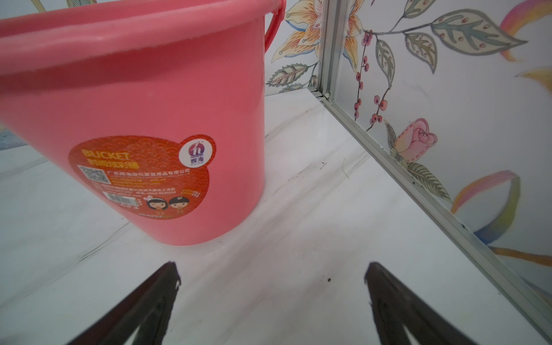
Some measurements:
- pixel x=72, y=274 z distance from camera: 7.5 inches
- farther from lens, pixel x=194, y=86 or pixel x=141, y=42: pixel x=194, y=86
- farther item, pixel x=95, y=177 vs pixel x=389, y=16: pixel x=389, y=16
